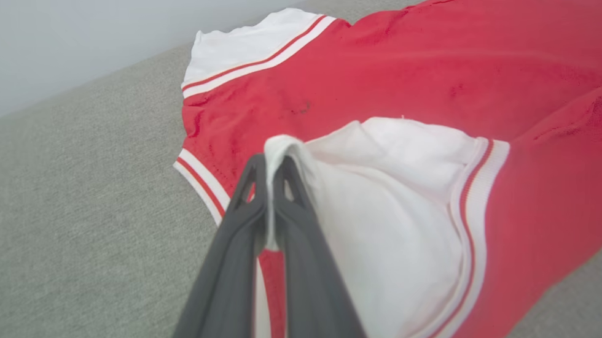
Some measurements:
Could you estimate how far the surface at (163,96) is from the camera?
I'd say 27.2 centimetres.

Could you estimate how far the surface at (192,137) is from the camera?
I'd say 22.9 centimetres.

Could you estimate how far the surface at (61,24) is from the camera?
I'd say 38.5 centimetres.

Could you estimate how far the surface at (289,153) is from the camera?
I'd say 9.5 centimetres.

